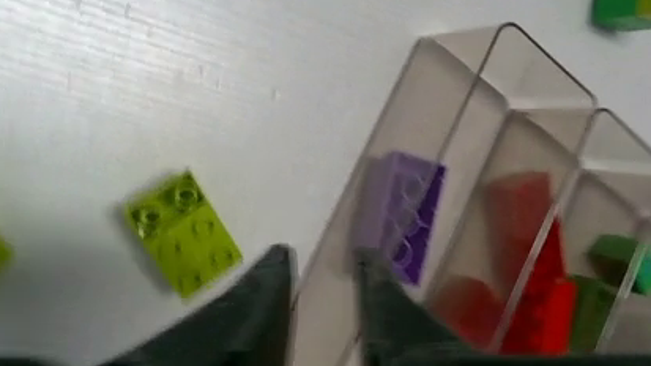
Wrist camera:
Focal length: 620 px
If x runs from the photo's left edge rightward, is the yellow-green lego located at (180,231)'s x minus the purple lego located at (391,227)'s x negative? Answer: yes
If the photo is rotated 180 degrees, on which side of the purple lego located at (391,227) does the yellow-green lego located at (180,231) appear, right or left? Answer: right
